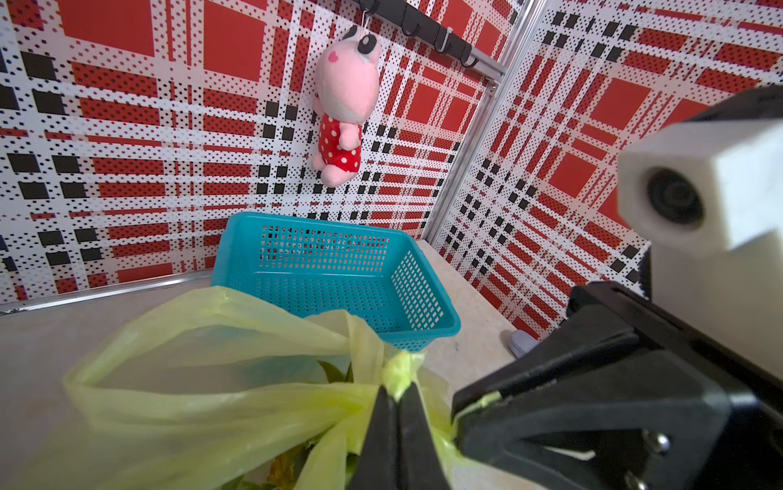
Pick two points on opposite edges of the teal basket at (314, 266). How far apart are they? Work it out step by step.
True span ≈ 38.4 cm
Edges: (223, 233), (453, 307)
Apparent span = sqrt((453 - 223)^2 + (307 - 233)^2) = 242 px
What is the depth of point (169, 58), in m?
0.325
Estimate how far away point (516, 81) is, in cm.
66.1
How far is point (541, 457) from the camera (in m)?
0.103
